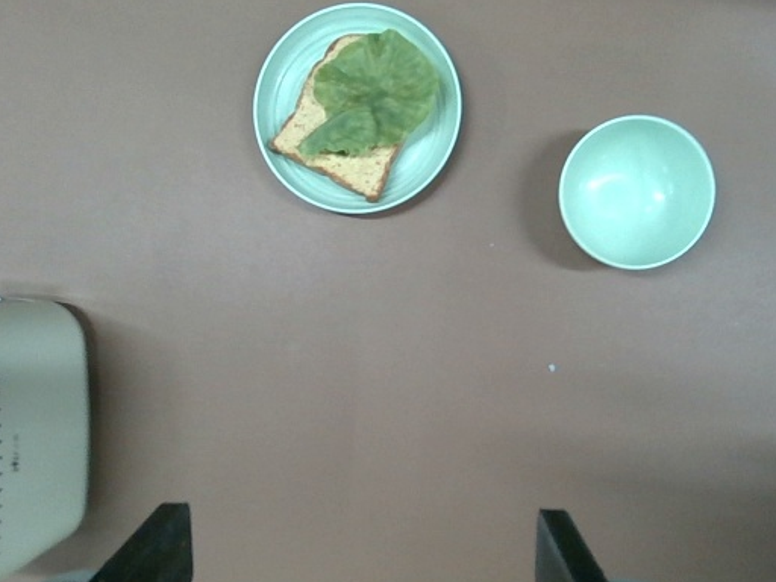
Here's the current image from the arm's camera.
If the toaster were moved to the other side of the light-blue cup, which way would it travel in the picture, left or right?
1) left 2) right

2)

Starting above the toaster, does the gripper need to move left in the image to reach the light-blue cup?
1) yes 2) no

2)

